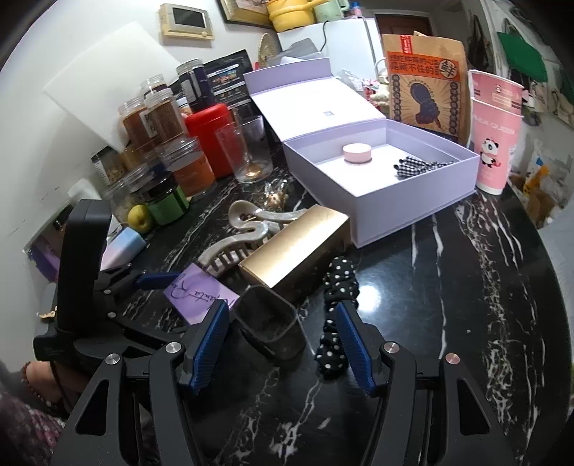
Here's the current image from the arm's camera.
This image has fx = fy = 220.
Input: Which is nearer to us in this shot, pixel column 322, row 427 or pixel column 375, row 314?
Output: pixel column 322, row 427
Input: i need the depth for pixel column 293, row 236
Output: 0.194 meters
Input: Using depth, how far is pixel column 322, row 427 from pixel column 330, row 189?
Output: 0.218 meters
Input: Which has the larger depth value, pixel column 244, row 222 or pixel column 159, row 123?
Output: pixel column 159, row 123
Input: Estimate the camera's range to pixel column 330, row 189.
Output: 0.229 meters
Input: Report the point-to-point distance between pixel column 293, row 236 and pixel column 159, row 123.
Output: 0.348 meters
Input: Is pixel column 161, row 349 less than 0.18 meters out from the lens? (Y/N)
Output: Y
